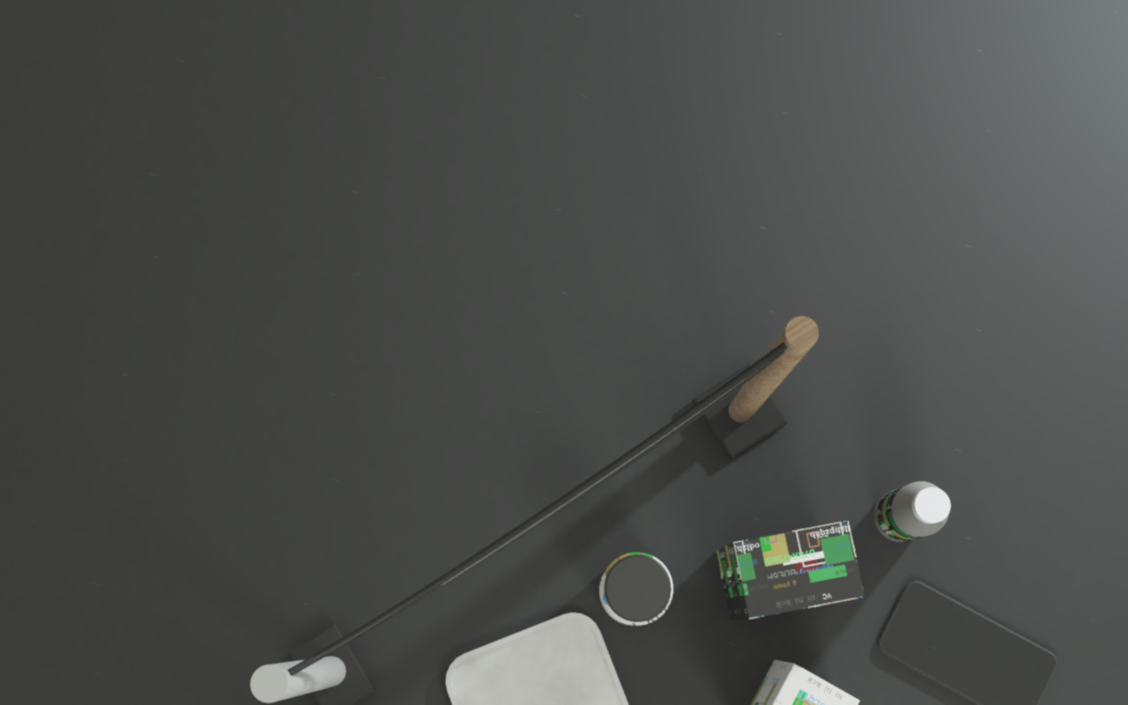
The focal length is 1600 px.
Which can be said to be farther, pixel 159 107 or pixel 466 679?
pixel 159 107

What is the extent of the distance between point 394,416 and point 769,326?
14.54 inches

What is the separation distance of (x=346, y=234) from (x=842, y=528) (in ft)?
1.83

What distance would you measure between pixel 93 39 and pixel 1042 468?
1014mm

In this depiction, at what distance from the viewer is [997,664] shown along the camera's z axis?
4.836 ft

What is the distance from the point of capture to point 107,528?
1.51 metres

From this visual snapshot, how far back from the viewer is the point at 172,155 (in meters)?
1.57

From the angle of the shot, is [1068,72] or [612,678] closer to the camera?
[612,678]

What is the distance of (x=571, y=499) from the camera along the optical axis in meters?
1.25

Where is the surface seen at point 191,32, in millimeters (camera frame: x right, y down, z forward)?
(-370, -318, 1589)

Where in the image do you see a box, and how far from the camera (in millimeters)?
(790,571), 1336 millimeters

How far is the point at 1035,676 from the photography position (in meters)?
1.47

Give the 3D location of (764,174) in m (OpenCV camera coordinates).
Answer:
(0.196, -0.174, 1.562)

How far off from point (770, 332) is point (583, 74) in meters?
0.32

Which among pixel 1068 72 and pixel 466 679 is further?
pixel 1068 72

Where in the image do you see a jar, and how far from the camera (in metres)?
(635, 589), 1.377 metres

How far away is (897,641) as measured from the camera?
1.48 meters

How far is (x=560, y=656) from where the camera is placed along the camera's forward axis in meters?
1.48

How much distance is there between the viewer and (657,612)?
137.4 cm
